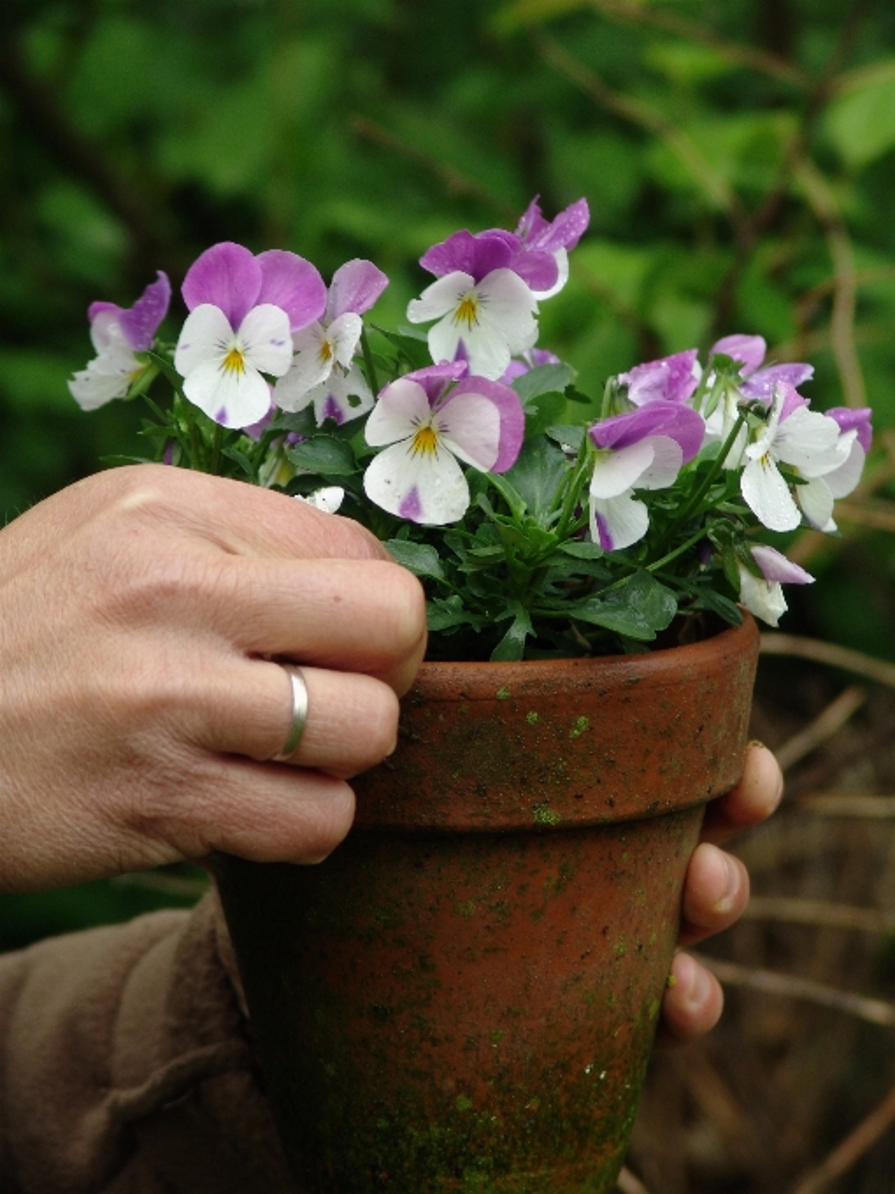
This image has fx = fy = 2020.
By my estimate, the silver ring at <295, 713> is 38 centimetres from the camera.
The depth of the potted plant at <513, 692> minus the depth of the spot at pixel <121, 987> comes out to -15 centimetres.
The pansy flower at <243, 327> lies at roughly 43 centimetres from the camera.
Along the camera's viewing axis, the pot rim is 41 centimetres out.
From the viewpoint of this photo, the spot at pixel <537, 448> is 45 centimetres away.
